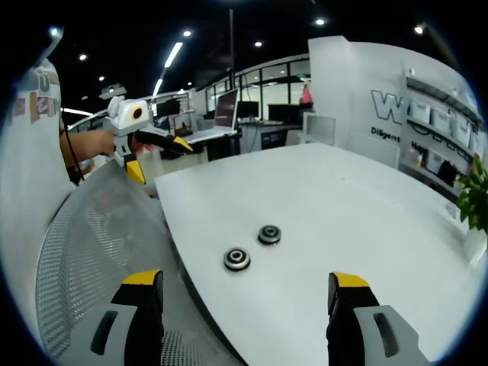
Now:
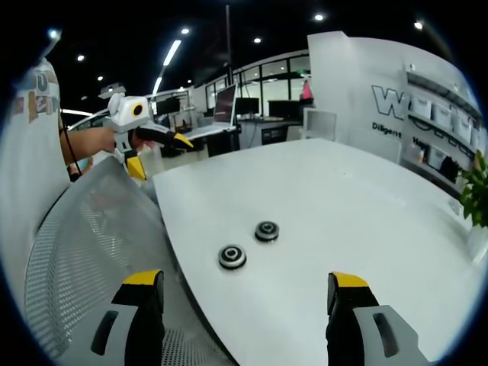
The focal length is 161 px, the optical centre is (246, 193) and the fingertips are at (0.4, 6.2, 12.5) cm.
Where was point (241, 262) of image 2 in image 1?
[246, 265]
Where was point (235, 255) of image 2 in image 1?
[240, 257]
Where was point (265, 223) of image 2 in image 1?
[268, 227]
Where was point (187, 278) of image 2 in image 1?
[193, 281]
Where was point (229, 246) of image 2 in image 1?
[234, 249]
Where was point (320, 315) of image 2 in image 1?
[320, 316]
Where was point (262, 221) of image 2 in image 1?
[265, 225]
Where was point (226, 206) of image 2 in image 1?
[228, 210]
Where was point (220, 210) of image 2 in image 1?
[223, 213]
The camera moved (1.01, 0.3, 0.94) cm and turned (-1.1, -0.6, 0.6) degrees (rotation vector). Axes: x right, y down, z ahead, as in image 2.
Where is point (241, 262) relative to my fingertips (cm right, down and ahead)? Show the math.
In image 1: (246, 265)
Lens distortion: small
Without the rotation = (246, 265) rotated by (1.1, 0.6, -0.6) degrees = (248, 261)
Parallax in x = 248 − 241 = 7 px, too small to triangulate
Depth ≈ 22.3 cm
Right of the camera ≈ -0.6 cm
Down from the camera ≈ 10.3 cm
From the fingertips = (right, down, depth) − fingertips = (-0.6, 10.3, 22.3) − (0.4, 6.2, 12.5) = (-1.0, 4.1, 9.8) cm
Between the fingers? no
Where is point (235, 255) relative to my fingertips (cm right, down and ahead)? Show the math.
In image 1: (240, 257)
Lens distortion: small
Without the rotation = (240, 257) rotated by (1.1, 0.6, -0.6) degrees = (242, 253)
Parallax in x = 242 − 235 = 7 px, too small to triangulate
Depth ≈ 22.7 cm
Right of the camera ≈ -1.5 cm
Down from the camera ≈ 9.1 cm
From the fingertips = (right, down, depth) − fingertips = (-1.5, 9.1, 22.7) − (0.4, 6.2, 12.5) = (-1.9, 2.9, 10.2) cm
Between the fingers? no
